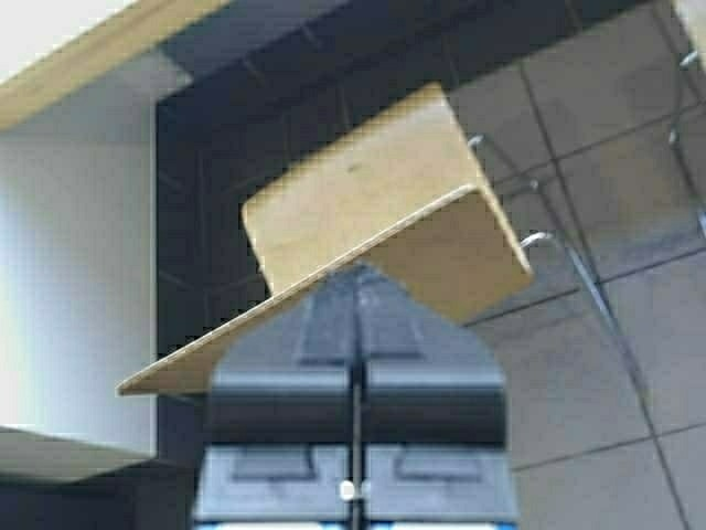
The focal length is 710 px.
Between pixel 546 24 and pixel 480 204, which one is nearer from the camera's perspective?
pixel 480 204

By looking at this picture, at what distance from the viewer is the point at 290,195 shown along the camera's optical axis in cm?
111.4

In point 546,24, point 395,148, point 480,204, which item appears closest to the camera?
point 480,204

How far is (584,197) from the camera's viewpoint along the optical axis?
134.4 cm

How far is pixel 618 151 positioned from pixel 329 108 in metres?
0.685

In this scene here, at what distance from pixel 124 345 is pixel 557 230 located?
2.678ft

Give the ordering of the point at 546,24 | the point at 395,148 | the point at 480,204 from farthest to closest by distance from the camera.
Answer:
1. the point at 546,24
2. the point at 395,148
3. the point at 480,204

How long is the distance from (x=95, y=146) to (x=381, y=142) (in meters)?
0.656

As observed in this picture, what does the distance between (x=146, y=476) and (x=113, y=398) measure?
237mm

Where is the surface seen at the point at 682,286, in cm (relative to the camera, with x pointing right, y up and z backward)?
(49.1, -6.5, -118.9)

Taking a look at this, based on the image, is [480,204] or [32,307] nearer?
[480,204]

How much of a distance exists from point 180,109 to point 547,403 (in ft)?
3.566

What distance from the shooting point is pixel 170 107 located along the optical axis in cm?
169.7

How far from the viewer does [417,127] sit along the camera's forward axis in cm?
106.6

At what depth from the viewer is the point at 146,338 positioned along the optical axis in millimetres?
1390

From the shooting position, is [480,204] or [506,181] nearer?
[480,204]

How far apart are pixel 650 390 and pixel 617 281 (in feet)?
0.638

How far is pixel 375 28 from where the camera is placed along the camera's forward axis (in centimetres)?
162.1

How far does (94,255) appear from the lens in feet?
4.306

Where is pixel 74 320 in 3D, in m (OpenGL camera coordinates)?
(-0.536, -0.126, -1.232)

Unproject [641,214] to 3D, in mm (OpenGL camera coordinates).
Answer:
(458, 59, -1288)

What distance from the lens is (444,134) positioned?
1.044 metres

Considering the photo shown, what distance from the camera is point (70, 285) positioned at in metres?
1.241
